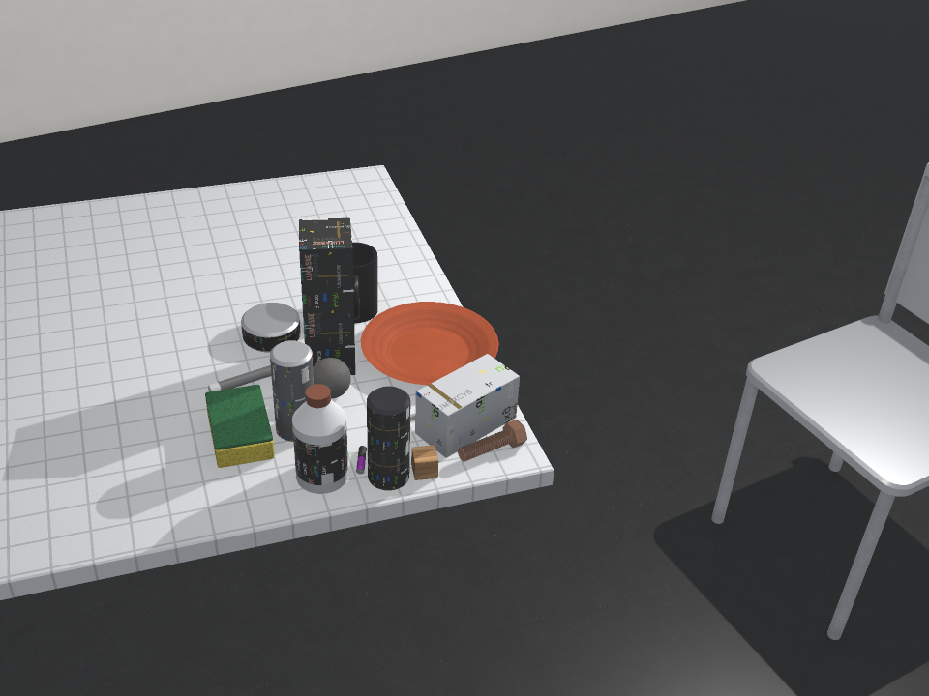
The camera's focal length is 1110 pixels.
From the look of it, the block near 425,462 is 141 centimeters from the camera.
Between the bottle near 320,442 and the can near 270,326, the more distant from the lens is the can.
The z-distance from the camera to the ball near 332,375 is 151 centimeters.
Comparing how far the point at 911,74 and the point at 749,398 are from the camera, the farther is the point at 911,74.
The point at 719,134 has a depth from the camera of 424 centimeters.
Of the point at 580,252 and the point at 363,87, the one sitting further away is the point at 363,87.
From where the picture was taken, the point at 328,123 is about 418 centimeters away.
